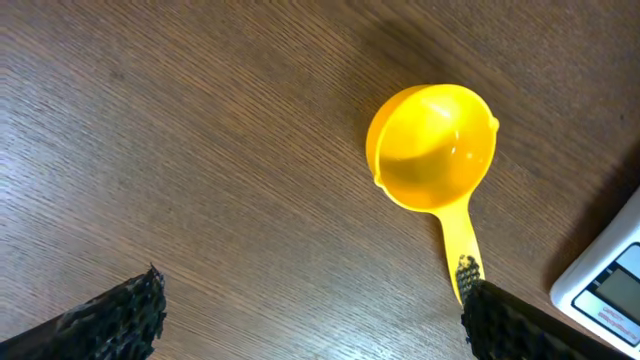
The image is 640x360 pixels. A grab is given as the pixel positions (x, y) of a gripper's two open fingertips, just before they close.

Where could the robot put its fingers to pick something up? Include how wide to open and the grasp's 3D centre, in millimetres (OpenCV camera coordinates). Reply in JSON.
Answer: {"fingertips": [[399, 221], [438, 70]], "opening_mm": 88, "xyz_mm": [56, -18, 186]}

